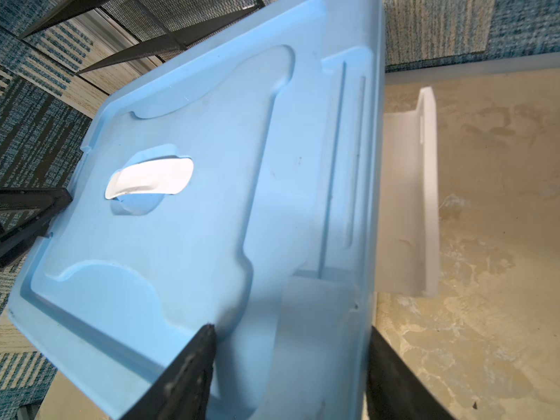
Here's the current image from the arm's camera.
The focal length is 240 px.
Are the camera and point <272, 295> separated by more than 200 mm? nope
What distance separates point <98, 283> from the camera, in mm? 169 mm
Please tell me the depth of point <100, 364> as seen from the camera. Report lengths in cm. 12.9 cm
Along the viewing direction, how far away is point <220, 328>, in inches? 4.0 in
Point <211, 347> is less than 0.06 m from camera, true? nope
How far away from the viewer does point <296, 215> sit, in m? 0.100 m
